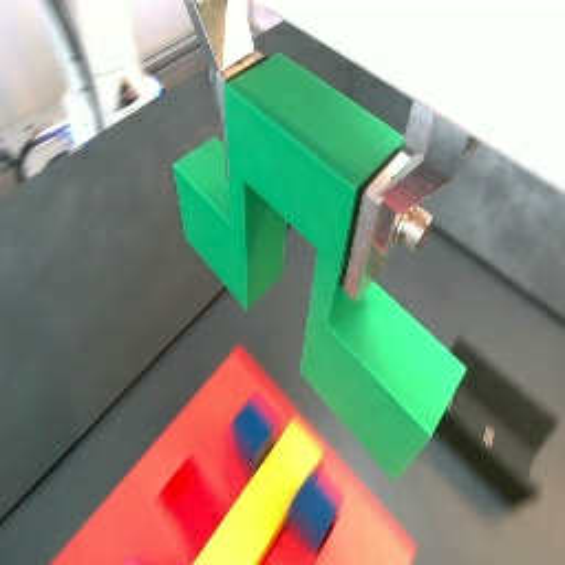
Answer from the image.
distance camera the spot at (345, 389)
I need it in centimeters. Round it. -> 17cm
I want to know how far the spot at (160, 519) is from the camera. I need it in centimeters. Round it. -> 31cm
which of the spot at (488, 502) and the spot at (268, 137) does the camera see from farther away -> The spot at (488, 502)
What's the z-distance of the spot at (173, 303) from the camera in centimeters? Round it. -> 45cm
How far is the spot at (433, 204) from me, looking through this camera in centimeters? Round it. -> 56cm
